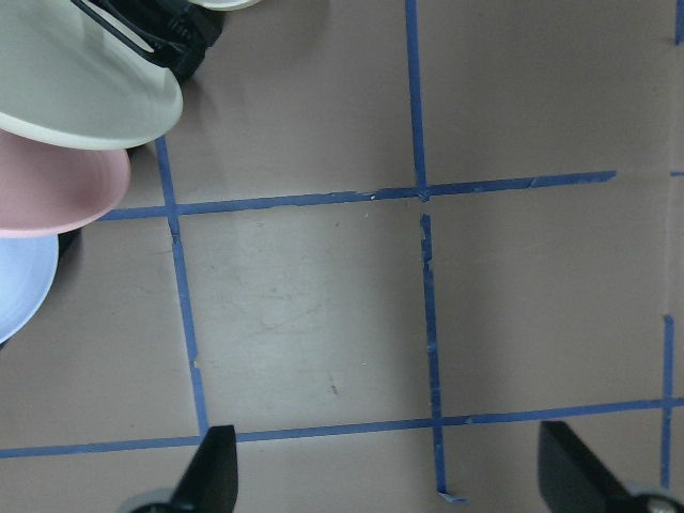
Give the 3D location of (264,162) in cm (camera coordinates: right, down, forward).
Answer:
(-7.6, -9.0, 46.9)

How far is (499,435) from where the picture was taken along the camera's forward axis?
52.3cm

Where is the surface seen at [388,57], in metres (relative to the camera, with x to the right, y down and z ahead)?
(0.040, -0.184, 0.453)

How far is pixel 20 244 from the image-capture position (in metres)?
0.452

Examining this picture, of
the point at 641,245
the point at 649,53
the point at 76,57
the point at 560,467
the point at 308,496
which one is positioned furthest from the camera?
the point at 308,496

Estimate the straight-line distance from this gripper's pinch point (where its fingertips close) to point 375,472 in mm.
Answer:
407

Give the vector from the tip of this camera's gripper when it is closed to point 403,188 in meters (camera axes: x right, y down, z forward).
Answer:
(0.044, -0.125, 0.315)

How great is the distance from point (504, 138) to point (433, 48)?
106mm

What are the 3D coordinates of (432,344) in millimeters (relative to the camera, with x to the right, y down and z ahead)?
(89, 88, 504)

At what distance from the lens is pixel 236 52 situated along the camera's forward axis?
45.1cm

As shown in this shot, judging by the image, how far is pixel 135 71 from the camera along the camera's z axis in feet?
1.397

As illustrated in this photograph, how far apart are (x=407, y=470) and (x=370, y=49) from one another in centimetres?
42.7

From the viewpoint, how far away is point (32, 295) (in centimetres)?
44.3

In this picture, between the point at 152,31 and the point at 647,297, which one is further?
the point at 647,297

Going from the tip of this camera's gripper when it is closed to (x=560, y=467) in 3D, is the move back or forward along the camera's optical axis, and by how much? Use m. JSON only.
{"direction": "back", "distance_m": 0.029}

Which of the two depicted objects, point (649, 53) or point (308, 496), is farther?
point (308, 496)

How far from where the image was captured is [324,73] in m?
0.455

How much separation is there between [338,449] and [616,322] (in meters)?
0.314

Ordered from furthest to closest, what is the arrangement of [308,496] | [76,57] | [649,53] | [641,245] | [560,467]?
[308,496] → [641,245] → [649,53] → [76,57] → [560,467]

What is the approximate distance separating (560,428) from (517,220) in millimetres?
369

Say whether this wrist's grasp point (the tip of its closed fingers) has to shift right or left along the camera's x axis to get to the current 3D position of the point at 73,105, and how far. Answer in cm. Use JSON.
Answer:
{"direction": "left", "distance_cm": 20.2}

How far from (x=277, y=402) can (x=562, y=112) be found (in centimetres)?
39.8

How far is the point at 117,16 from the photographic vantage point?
0.410 meters

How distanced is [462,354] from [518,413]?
0.296ft

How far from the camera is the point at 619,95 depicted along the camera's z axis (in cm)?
46.0

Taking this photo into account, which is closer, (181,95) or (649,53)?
(181,95)

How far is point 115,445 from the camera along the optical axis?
520mm
